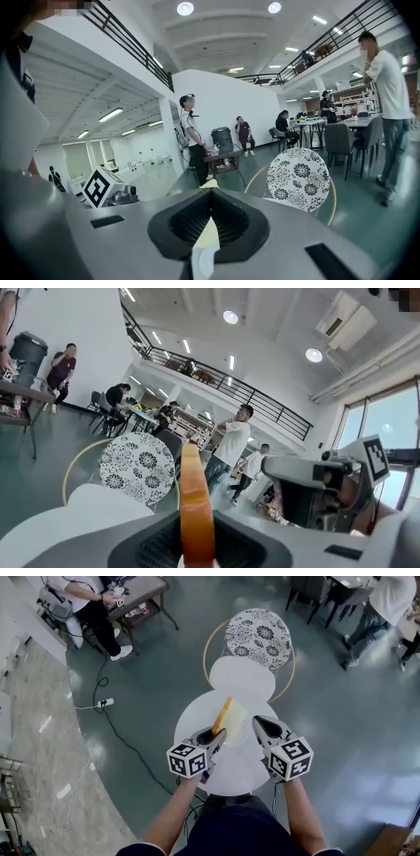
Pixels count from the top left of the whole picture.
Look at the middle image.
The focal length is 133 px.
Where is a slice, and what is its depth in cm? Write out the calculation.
Pixel: (196, 512)
Edges: (180, 513), (212, 510)
Size in pixels = sqrt((212 - 180)^2 + (513 - 510)^2) = 32 px
True size: about 2.3 cm
Distance from the camera = focal length * true size / size in pixels = 133 * 2.3 / 32 = 9.6 cm
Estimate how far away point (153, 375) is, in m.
5.103
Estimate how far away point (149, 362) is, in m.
5.031
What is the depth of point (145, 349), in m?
5.173
